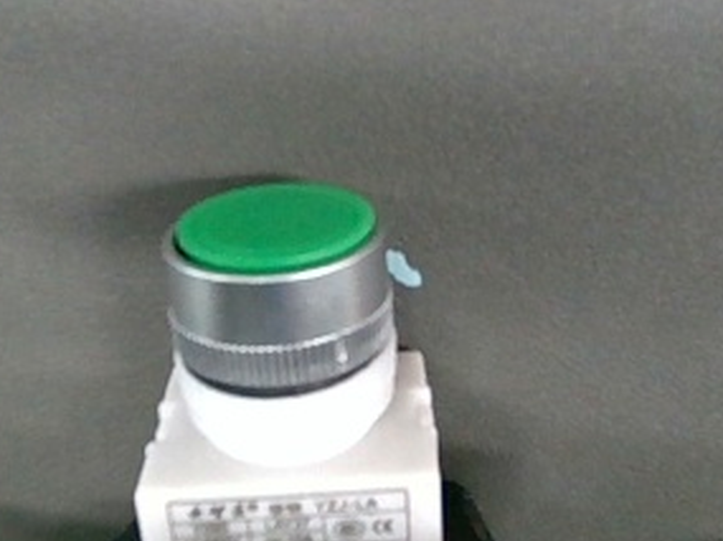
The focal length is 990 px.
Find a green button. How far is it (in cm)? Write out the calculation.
Position in the image: (275, 227)
Endpoints: (178, 228), (374, 228)
Apparent span = 374 - 178 = 196 px
True span ~ 2.3 cm
Distance = focal length * true span / apparent span = 990 * 2.3 / 196 = 11.6 cm
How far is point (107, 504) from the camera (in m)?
0.151
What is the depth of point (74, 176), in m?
0.133
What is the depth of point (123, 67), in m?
0.128
